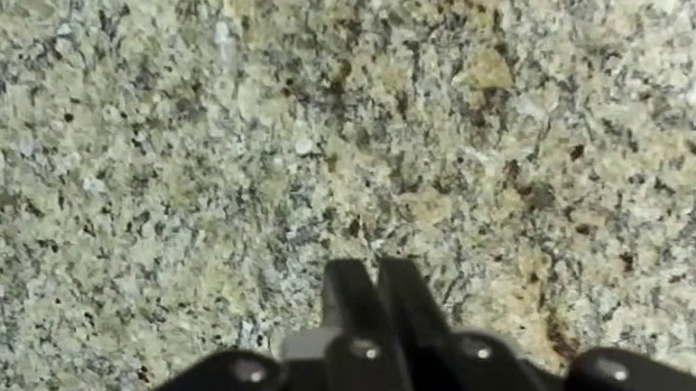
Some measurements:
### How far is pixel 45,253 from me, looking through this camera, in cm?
Maybe 46.6 centimeters.

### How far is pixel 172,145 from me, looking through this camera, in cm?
Maybe 45.1 centimeters.

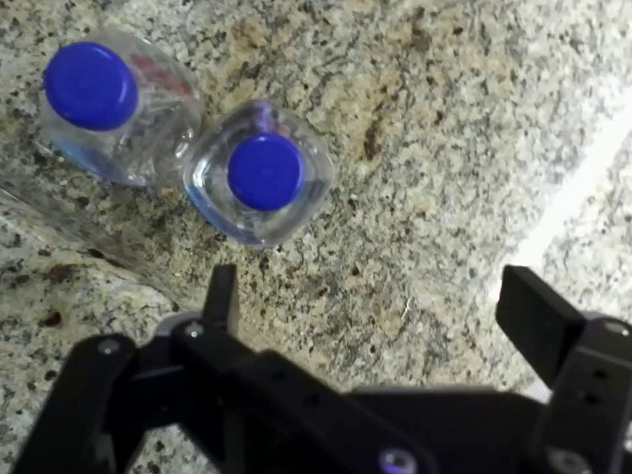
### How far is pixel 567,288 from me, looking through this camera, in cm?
Maybe 40.7 centimeters.

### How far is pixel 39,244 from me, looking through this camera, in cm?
Maybe 22.8 centimeters.

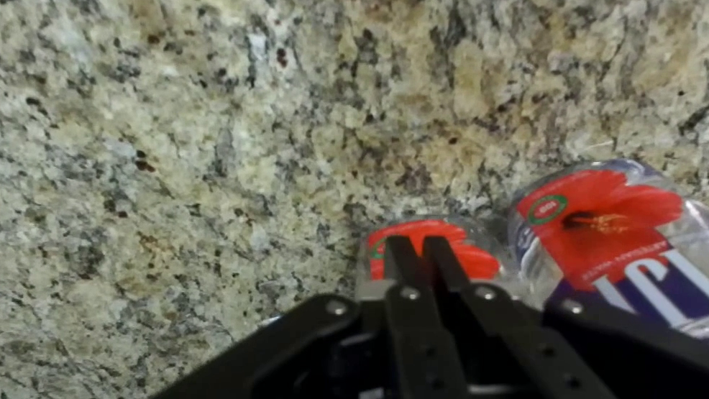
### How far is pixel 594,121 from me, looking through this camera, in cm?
Maybe 22.3 centimeters.

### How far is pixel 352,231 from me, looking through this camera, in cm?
Maybe 24.2 centimeters.

